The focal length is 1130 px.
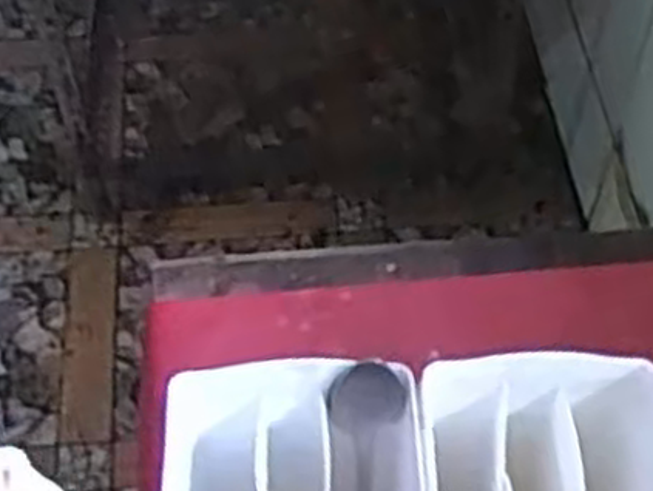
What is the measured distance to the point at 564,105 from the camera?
1.854 metres

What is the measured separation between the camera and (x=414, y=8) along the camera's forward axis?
195.4cm

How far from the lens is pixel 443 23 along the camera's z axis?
1.965 meters

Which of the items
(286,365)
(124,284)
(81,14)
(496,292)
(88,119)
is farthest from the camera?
(81,14)

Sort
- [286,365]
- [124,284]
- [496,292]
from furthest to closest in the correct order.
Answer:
[124,284] > [496,292] > [286,365]

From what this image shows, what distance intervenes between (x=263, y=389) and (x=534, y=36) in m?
1.455

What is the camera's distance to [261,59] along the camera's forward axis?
209.5 centimetres

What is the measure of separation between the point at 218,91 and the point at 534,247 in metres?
1.176

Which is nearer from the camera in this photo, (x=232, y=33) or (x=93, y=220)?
(x=93, y=220)

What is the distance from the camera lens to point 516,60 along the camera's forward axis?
1.888 meters

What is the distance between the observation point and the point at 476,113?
2.041 m

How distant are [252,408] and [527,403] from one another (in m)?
0.146

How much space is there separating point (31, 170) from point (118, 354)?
15.14 inches

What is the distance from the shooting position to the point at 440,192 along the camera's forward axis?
179.9 cm

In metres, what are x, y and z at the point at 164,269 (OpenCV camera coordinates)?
(-0.115, 0.017, 0.816)

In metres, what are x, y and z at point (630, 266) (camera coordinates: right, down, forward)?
(0.222, 0.015, 0.816)

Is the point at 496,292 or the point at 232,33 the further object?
the point at 232,33

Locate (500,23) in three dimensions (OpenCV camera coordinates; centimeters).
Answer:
(29.8, -37.8, 193.1)

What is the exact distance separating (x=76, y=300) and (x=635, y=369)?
119.3 cm

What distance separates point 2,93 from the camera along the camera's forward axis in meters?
1.926

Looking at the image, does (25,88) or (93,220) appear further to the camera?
(25,88)

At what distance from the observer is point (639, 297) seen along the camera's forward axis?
81.4 cm

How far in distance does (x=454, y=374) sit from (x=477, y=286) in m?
0.239
